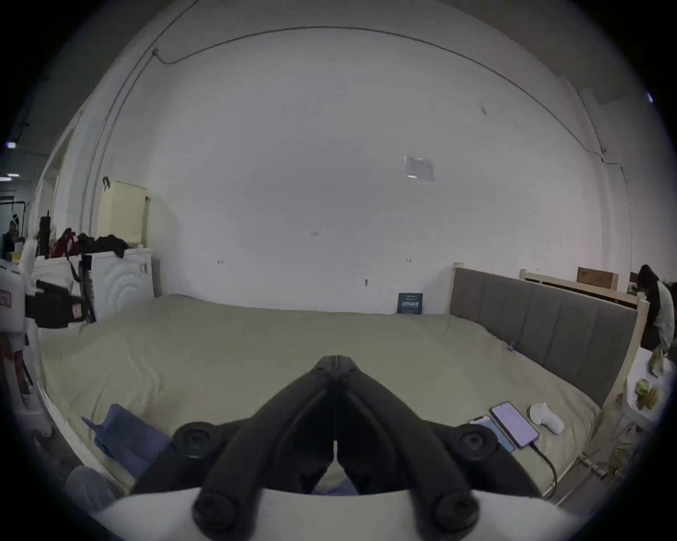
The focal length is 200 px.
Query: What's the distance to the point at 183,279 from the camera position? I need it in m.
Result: Approximately 1.212 metres
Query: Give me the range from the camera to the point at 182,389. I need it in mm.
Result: Approximately 365 millimetres
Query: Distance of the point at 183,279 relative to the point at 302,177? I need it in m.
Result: Approximately 1.139 metres
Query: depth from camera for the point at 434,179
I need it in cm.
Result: Approximately 119.7 centimetres
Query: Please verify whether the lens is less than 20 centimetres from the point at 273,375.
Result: Nope
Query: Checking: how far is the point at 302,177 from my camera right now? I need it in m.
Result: Approximately 1.173 metres
